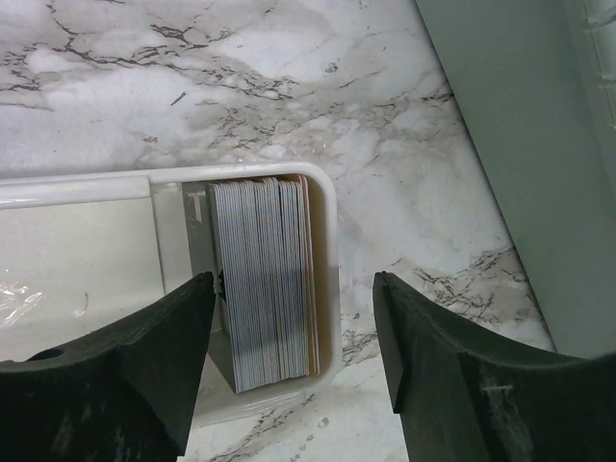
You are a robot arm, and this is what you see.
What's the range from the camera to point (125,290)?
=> Approximately 18.1cm.
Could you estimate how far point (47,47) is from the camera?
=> Approximately 15.6cm.
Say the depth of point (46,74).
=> Approximately 15.7cm.
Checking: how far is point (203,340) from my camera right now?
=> Approximately 13.3cm.
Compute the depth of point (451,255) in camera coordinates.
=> Approximately 25.9cm.
